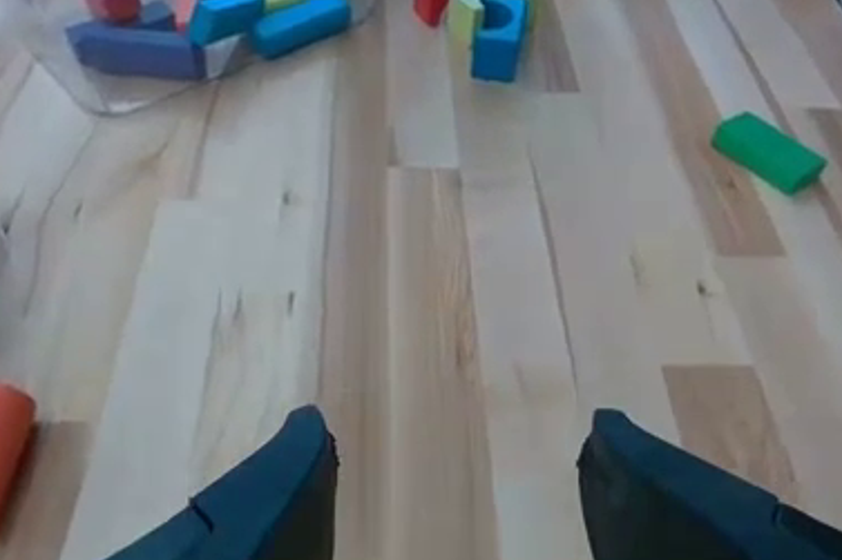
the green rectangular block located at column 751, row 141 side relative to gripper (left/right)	right
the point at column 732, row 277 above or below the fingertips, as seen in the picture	above
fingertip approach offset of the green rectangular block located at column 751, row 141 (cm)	35.3
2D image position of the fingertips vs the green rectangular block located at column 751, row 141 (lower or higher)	lower
